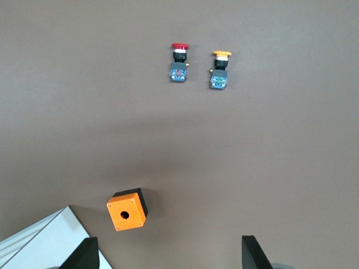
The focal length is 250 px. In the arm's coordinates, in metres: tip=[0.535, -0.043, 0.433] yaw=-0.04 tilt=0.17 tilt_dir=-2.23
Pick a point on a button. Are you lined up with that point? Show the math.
Button: pixel (180, 61)
Where the gripper would land: (197, 131)
Error right in the picture ≈ -0.036 m
Error up in the picture ≈ 0.157 m
Picture right, in the arm's axes = (cos(yaw), sin(yaw)) = (cos(-0.04), sin(-0.04)) = (0.999, -0.040)
Picture up, in the arm's axes = (-sin(yaw), cos(yaw)) = (0.040, 0.999)
Move = error right × picture right + error up × picture up = -0.036 × (0.999, -0.040) + 0.157 × (0.040, 0.999) = (-0.030, 0.158) m
New position = tip + move = (0.535, -0.043) + (-0.030, 0.158) = (0.505, 0.115) m
Distance to move = √((-0.030)² + 0.158²) = 0.161 m
Lined up (within 0.02 m)? 0.161 ≥ 0.02, so no
